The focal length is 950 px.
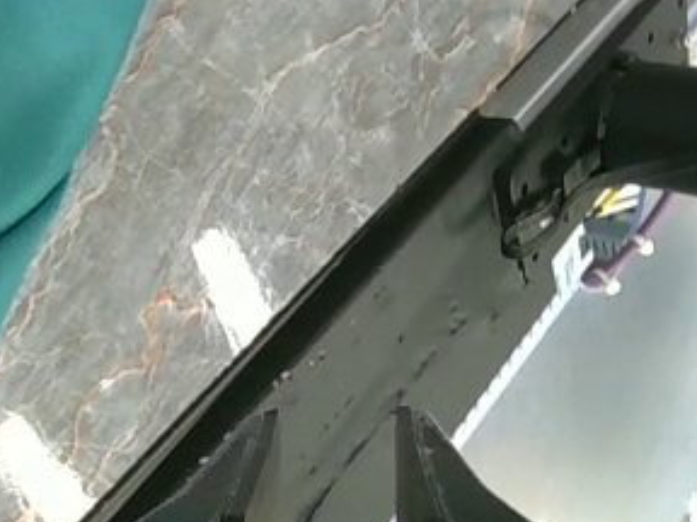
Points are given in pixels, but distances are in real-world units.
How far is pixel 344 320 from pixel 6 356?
14.6 cm

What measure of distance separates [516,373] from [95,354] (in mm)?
276

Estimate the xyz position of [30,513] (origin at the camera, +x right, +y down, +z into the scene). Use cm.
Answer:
(-9.1, 7.3, 26.8)

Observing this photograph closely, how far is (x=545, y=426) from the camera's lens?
1.780ft

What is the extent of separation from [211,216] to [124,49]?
0.074m

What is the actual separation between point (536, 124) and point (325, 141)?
140 mm

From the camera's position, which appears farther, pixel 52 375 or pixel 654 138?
pixel 654 138

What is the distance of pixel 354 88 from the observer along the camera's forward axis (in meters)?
0.343

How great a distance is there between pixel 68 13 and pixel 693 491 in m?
0.762

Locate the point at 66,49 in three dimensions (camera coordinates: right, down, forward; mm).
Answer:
(-66, -50, 224)

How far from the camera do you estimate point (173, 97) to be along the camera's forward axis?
0.278 m

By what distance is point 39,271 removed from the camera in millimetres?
254

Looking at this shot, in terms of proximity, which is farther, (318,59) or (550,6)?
(550,6)

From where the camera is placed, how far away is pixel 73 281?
263mm

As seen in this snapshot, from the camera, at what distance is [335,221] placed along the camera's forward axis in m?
0.350

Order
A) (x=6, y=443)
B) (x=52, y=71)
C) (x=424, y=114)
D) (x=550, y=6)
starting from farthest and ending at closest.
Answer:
(x=550, y=6) → (x=424, y=114) → (x=6, y=443) → (x=52, y=71)

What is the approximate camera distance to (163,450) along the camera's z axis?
30.5 cm

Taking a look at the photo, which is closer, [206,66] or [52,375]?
[52,375]

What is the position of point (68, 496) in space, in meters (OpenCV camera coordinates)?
(-0.083, 0.070, 0.278)

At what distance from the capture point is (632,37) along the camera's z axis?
0.494 m

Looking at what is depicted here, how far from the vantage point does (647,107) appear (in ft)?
1.515

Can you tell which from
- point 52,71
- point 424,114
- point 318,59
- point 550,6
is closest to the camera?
point 52,71

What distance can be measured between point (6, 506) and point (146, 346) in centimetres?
6.1
